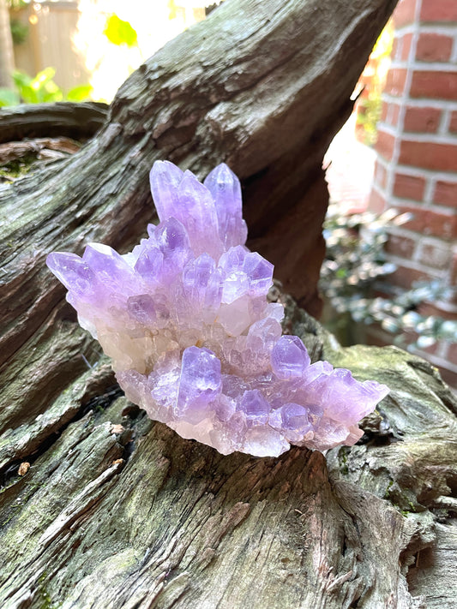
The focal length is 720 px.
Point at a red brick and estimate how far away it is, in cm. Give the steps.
Location: (422, 119)
Opposite edges: (405, 120), (440, 118)
Apparent span = √((440 - 405)² + (120 - 118)²) = 35 px
Physical span ≈ 9.0 cm
Distance = focal length × physical span / apparent span = 720 × 9.0 / 35 = 185.1 cm
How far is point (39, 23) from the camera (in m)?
2.720
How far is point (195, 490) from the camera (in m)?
1.082
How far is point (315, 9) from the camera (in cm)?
131.4
